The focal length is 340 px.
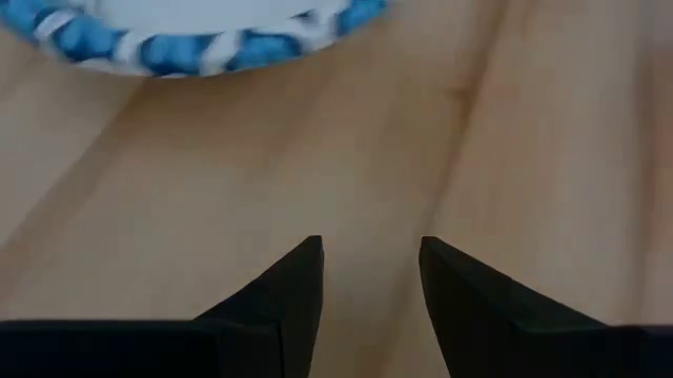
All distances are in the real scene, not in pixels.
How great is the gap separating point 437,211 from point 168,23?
150 millimetres

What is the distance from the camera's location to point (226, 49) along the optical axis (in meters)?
0.105

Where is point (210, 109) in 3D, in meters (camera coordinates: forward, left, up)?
(0.148, 0.056, 0.035)

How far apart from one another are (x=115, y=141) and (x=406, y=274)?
0.422ft

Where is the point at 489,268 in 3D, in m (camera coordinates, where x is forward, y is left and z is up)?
(0.081, -0.036, -0.019)

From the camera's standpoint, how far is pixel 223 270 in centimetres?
12.2

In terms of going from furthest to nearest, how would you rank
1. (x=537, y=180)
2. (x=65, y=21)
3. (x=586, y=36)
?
(x=586, y=36) → (x=537, y=180) → (x=65, y=21)

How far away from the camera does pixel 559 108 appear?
154 millimetres

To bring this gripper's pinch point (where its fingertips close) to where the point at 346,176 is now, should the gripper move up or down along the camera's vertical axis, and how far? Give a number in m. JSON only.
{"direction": "up", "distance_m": 0.024}

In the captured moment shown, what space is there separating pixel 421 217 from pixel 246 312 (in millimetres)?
87

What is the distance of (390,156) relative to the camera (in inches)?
5.58

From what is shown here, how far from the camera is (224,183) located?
0.135 m

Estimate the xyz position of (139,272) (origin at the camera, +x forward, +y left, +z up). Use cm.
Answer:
(12.1, 7.1, -2.9)

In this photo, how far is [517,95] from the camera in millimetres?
156

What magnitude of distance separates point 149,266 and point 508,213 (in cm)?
13.6

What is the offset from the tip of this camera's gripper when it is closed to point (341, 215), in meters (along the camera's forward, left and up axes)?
(0.022, 0.010, 0.009)

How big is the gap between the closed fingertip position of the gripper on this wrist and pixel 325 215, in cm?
2.8

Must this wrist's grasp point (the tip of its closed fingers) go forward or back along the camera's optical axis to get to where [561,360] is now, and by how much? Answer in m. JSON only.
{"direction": "back", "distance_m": 0.062}

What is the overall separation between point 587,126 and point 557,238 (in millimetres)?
58

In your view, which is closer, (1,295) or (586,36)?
(1,295)

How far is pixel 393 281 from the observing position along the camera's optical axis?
0.400ft

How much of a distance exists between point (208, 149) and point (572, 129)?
6.19 inches

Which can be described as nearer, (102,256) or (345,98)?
(102,256)

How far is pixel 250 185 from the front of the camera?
135mm

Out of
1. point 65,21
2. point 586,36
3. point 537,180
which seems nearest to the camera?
point 65,21

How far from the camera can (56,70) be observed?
0.504 feet

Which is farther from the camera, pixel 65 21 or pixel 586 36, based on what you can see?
pixel 586 36
